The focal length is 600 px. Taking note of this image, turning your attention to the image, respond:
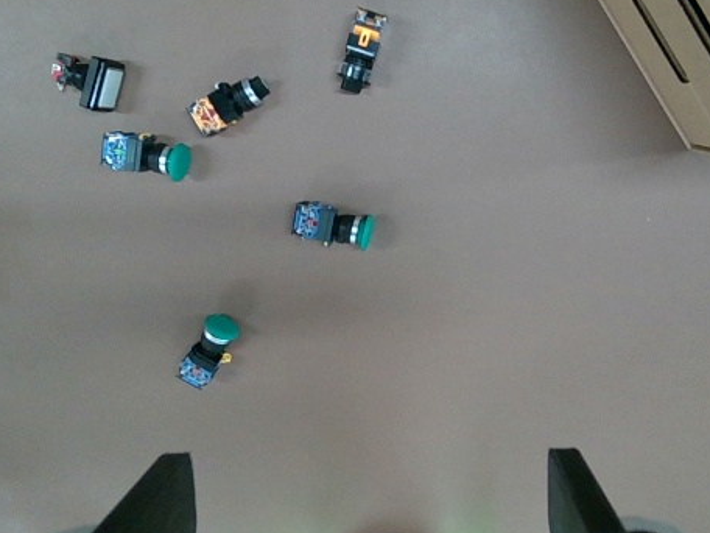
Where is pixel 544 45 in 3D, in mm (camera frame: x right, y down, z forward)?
(186, -217, 570)

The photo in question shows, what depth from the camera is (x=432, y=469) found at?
0.70 m

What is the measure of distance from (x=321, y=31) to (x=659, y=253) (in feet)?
1.37

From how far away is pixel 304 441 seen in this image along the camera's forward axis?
710mm

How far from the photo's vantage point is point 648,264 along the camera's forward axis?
617 millimetres

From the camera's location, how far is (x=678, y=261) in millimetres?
613

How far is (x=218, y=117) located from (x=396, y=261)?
229mm

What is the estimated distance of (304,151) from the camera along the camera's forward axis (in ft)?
2.04

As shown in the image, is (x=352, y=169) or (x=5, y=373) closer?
(x=352, y=169)

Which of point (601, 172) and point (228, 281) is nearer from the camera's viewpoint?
point (601, 172)

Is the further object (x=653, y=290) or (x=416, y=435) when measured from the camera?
(x=416, y=435)

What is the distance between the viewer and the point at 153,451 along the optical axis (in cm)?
73.0

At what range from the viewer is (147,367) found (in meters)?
0.70

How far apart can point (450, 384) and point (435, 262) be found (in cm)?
14.2

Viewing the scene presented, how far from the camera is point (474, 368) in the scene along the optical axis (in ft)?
2.19

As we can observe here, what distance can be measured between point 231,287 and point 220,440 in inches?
7.32

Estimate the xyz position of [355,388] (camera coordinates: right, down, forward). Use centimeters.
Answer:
(0.2, 13.7, 68.6)

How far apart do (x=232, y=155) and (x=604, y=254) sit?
403mm

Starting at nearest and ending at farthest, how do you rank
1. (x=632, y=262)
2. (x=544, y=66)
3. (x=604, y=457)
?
(x=544, y=66) → (x=632, y=262) → (x=604, y=457)

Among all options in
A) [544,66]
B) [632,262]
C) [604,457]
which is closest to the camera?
[544,66]

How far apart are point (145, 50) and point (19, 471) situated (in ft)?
1.68

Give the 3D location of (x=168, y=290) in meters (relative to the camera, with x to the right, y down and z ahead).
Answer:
(-0.200, 0.025, 0.675)

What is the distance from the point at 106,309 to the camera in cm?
68.8
